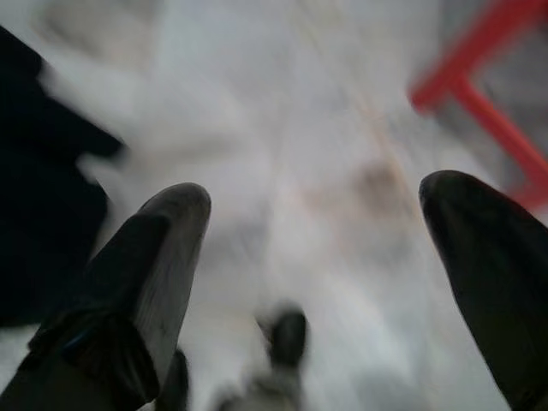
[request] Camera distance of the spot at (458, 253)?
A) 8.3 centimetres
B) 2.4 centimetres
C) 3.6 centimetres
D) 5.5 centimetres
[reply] A
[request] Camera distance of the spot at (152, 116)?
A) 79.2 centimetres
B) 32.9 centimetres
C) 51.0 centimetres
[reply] A
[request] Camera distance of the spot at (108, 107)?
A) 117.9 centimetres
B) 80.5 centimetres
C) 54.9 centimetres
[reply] B
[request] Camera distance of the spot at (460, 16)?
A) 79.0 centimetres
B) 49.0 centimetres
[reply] A
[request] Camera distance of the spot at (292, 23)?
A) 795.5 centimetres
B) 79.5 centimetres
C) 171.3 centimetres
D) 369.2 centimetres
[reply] B
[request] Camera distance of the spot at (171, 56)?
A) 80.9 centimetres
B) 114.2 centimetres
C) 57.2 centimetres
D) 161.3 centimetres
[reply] A
